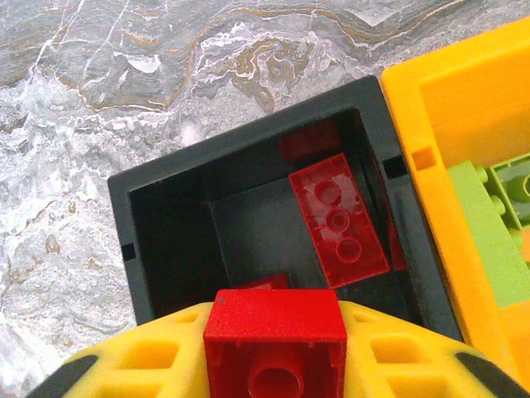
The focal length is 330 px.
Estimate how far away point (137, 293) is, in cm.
13.6
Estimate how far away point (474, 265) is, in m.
0.101
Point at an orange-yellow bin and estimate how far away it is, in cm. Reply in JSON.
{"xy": [447, 116], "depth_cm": 12.6}
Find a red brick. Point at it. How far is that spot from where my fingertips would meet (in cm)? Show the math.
Where the fingertips would meet: at (273, 321), depth ≈ 9.3 cm
Red brick: at (275, 327), depth ≈ 7.2 cm
Forward = object depth − fingertip depth = 7.2 − 9.3 = -2.1 cm
Right of the fingertips ≈ 0.0 cm
Down from the fingertips ≈ -0.7 cm
Straight-line distance = √(forward² + right² + down²) = √((-2.1)² + 0.0² + (-0.7)²) = 2.2 cm
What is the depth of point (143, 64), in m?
0.237
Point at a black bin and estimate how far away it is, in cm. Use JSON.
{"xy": [157, 240], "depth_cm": 15.1}
